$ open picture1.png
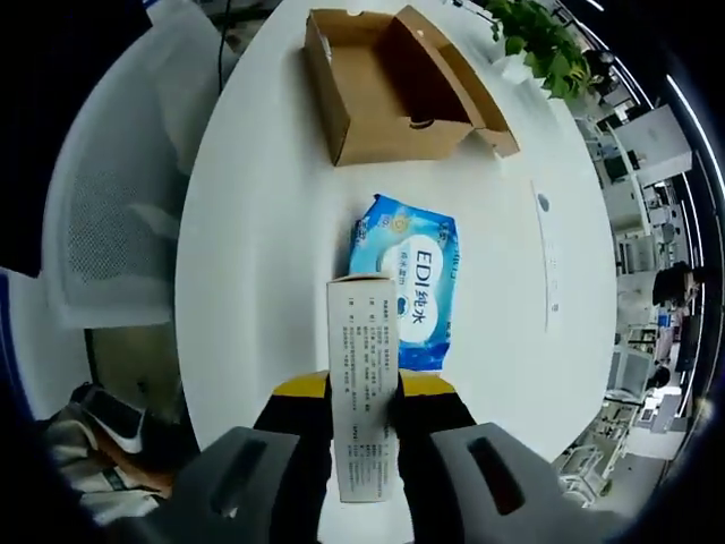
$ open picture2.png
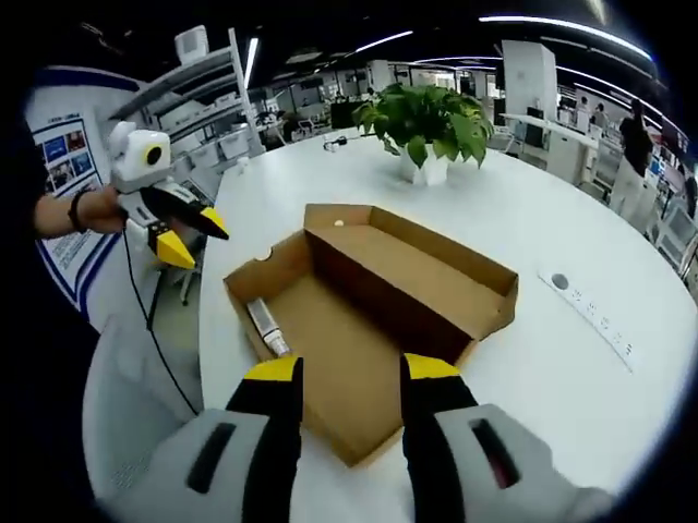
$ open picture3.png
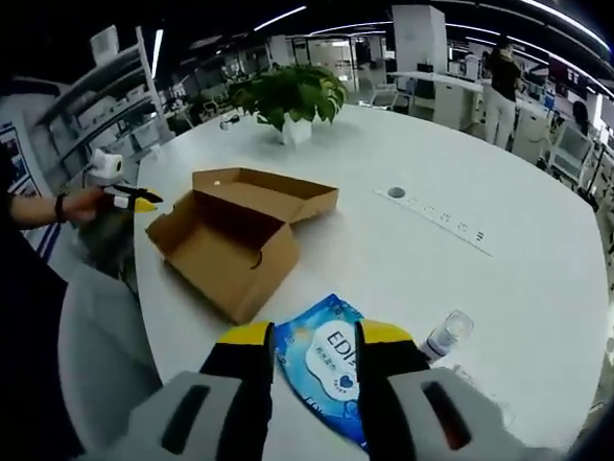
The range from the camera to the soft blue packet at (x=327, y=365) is 21.2 centimeters.
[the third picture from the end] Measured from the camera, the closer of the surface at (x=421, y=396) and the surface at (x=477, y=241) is the surface at (x=421, y=396).
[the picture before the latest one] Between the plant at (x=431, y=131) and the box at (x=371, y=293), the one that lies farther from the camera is the plant.
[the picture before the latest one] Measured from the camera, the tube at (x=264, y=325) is 29.4 centimeters away.
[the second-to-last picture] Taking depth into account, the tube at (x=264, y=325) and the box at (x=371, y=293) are 15.4 centimeters apart.
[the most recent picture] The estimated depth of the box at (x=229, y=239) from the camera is 42.9 centimeters.
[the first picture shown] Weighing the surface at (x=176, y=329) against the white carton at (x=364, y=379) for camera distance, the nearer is the white carton at (x=364, y=379).
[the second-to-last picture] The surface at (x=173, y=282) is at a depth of 165.2 centimeters.
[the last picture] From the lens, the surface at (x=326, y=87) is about 59.3 centimeters away.
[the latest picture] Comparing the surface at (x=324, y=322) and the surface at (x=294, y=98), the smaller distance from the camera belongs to the surface at (x=324, y=322).
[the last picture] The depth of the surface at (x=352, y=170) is 55.2 centimeters.
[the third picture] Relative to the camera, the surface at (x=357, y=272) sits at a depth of 34.0 centimeters.
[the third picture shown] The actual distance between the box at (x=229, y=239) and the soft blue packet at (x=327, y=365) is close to 31.1 centimeters.
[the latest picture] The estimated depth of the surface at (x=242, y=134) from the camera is 97.1 centimeters.
